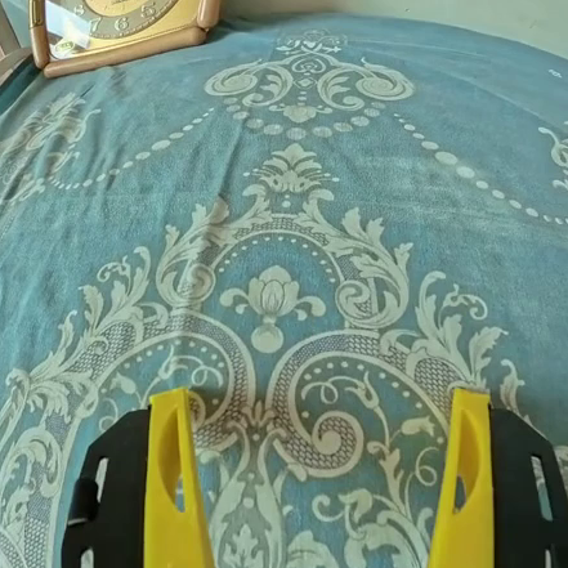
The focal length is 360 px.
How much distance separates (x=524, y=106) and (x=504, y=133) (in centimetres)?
8.1

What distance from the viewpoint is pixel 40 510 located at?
0.411ft

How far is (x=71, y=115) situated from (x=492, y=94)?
1.447 feet

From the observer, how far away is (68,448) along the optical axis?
14.3cm

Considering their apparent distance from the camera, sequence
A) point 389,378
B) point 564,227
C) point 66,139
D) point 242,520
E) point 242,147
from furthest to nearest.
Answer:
point 66,139 > point 242,147 > point 564,227 > point 389,378 > point 242,520

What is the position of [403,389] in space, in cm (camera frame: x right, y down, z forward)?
(5.2, 4.4, 14.6)

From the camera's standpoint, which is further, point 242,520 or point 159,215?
point 159,215

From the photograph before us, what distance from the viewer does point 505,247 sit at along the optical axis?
193mm

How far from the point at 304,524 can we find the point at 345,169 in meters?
0.21

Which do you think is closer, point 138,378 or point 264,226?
point 138,378

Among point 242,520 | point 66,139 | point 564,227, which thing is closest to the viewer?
point 242,520

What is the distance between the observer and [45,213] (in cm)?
26.1

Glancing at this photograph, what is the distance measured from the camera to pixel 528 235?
0.653 ft

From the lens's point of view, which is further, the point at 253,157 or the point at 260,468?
the point at 253,157

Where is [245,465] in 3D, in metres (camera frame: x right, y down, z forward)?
(-0.017, 0.072, 0.133)

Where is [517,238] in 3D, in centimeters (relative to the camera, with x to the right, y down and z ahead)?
(13.9, -3.6, 19.7)

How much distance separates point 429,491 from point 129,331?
6.35 inches

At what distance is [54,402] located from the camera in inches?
6.28

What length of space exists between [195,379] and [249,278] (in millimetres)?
60

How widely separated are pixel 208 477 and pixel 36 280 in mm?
180

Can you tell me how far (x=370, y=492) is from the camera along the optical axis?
4.75 inches

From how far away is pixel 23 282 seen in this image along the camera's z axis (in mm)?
218

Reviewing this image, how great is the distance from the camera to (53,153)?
0.32 meters
